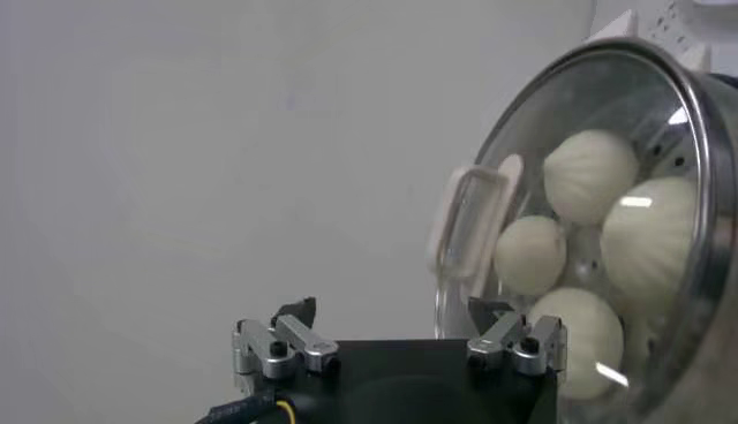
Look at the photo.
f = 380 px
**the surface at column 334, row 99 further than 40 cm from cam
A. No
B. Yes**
B

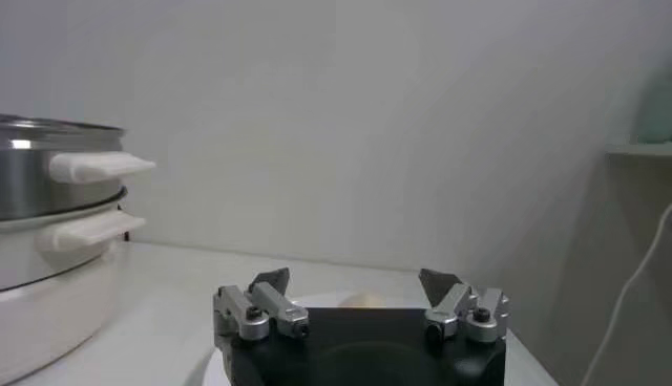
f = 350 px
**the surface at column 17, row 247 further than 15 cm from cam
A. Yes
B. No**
A

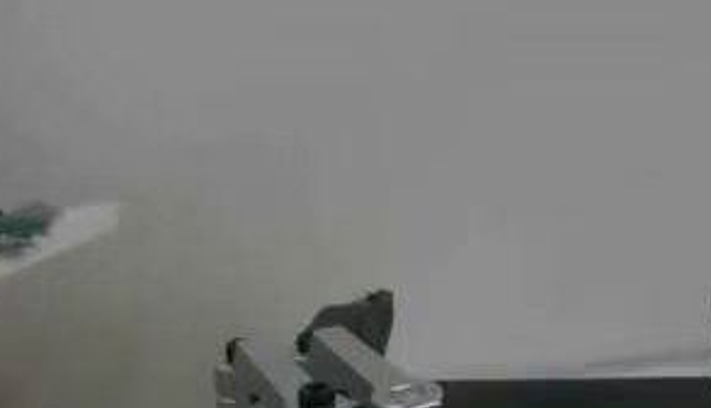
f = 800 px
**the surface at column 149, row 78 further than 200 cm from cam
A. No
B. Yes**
A

